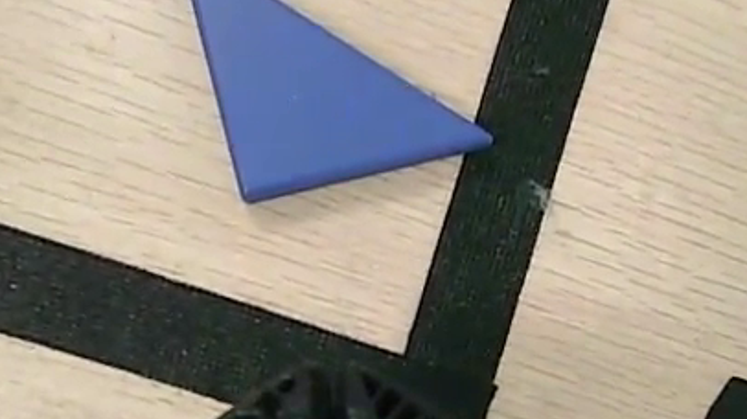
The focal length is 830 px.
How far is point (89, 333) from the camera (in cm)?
15.3
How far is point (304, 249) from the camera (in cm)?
15.8
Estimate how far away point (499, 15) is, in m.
0.16
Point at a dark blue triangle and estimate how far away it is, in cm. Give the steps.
Location: (306, 90)
Edge pixels: (239, 194), (339, 37)
Size in the image = sqrt((339 - 239)**2 + (194 - 37)**2) = 186 px
Actual size ~ 3.4 cm
Distance = focal length * actual size / size in the image = 830 * 3.4 / 186 = 15.2 cm
